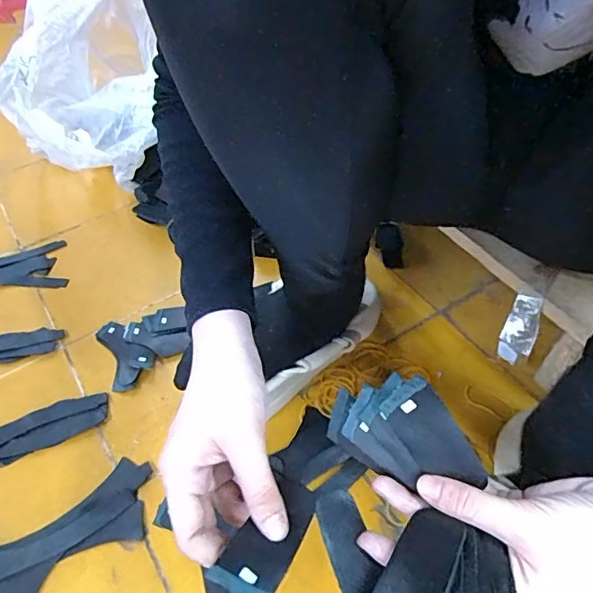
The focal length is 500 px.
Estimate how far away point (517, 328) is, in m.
0.47
